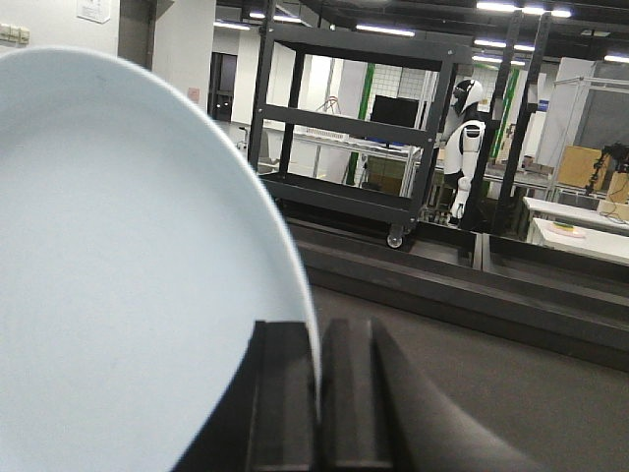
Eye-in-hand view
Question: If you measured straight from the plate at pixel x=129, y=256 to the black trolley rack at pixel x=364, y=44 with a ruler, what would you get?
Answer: 1903 millimetres

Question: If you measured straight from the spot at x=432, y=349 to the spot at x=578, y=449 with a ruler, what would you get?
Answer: 276 millimetres

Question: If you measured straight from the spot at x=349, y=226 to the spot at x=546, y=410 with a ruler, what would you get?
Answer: 1252 millimetres

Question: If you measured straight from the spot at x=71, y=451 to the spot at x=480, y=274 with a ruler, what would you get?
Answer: 1178 millimetres

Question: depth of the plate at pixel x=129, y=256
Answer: 157 millimetres

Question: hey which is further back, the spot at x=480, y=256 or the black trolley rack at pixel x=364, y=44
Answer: the black trolley rack at pixel x=364, y=44

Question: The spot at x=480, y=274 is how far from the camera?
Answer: 1224 millimetres

